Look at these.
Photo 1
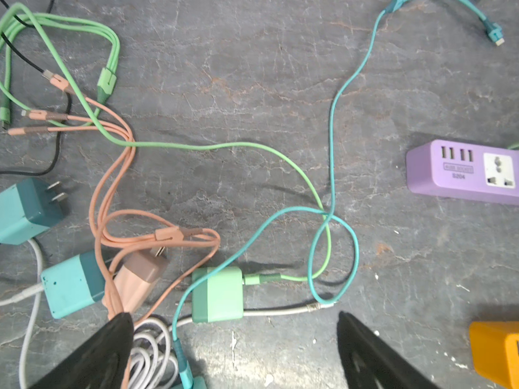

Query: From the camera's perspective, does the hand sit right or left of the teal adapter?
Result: right
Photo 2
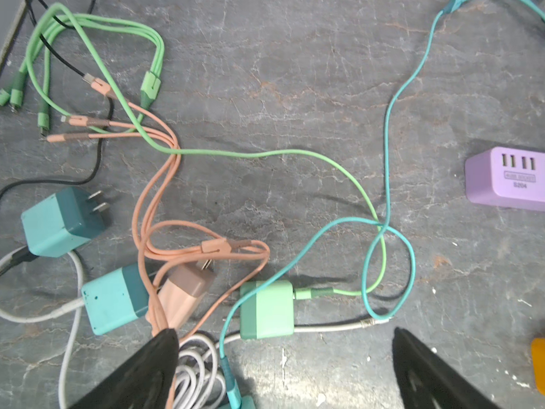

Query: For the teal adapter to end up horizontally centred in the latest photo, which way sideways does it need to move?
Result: right
